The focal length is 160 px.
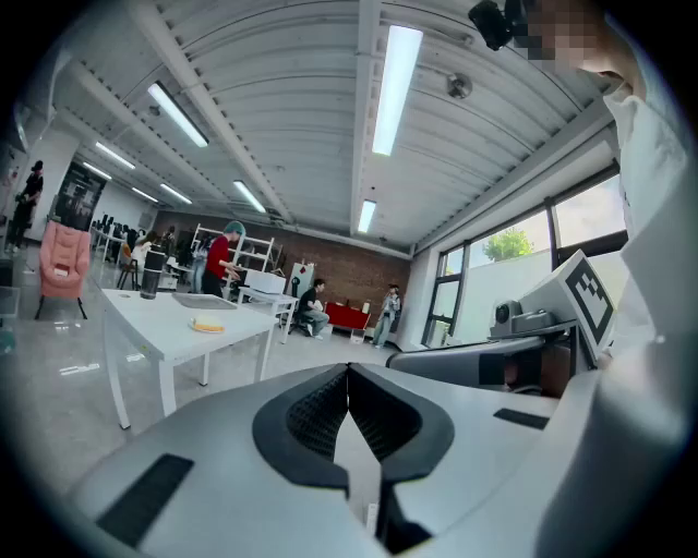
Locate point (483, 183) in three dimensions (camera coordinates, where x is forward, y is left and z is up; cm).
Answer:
(179.5, -202.8, 150.5)

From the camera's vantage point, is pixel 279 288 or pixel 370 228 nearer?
pixel 279 288

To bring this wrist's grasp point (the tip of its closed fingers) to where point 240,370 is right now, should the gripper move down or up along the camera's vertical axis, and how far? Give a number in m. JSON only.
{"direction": "down", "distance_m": 0.849}

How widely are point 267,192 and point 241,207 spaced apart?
2.143m

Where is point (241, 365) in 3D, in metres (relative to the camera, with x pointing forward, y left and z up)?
(1.579, 1.160, -0.894)

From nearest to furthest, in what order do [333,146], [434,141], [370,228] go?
[434,141], [333,146], [370,228]

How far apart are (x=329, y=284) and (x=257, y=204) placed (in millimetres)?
2969

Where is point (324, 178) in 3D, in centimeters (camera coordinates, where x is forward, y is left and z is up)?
(280.3, 39.6, 203.7)

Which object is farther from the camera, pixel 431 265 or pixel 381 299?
pixel 381 299

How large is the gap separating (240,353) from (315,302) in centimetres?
209.2

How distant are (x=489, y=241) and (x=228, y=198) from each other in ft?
22.918

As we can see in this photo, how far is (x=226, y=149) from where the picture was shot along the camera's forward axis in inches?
83.36

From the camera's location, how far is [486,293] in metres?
2.270

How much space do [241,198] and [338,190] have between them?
10.917 ft

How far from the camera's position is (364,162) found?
2.206m

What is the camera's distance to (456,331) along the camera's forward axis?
269.8 cm

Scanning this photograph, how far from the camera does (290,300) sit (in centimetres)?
252.0

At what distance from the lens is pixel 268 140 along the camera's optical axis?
1970mm

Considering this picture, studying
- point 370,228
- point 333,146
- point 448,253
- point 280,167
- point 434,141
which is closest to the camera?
point 434,141

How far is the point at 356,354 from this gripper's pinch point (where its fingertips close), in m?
3.347

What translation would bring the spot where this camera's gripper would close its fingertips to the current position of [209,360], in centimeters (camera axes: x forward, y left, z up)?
(130.2, 146.9, -75.1)

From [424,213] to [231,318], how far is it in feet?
11.905

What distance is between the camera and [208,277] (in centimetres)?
168.9

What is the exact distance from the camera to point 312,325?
3.551 metres

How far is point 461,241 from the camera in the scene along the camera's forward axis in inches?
119.85

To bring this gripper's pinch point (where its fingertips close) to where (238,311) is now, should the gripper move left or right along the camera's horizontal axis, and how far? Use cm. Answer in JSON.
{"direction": "left", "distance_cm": 68.7}

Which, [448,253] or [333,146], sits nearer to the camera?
[333,146]
